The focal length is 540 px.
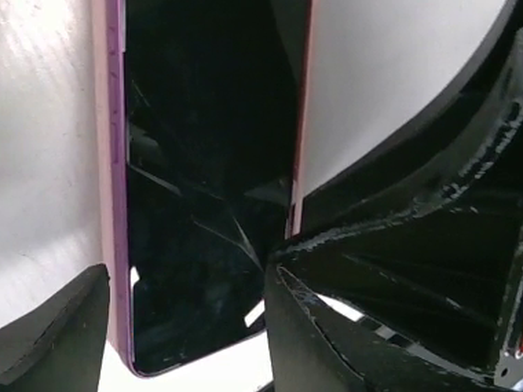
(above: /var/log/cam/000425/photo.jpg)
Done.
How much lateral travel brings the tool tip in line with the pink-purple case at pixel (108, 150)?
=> Left by 0.024 m.
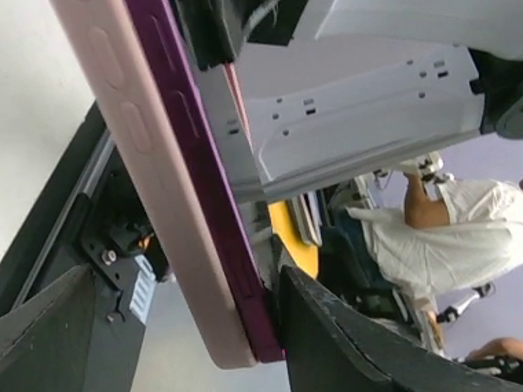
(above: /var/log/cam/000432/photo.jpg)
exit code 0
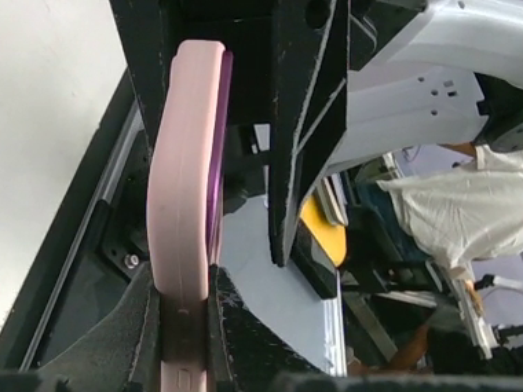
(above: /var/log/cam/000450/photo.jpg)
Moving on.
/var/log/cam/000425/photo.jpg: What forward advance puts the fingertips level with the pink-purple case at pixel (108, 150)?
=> About 0.038 m.
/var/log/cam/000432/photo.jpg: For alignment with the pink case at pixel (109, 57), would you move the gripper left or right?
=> Left.
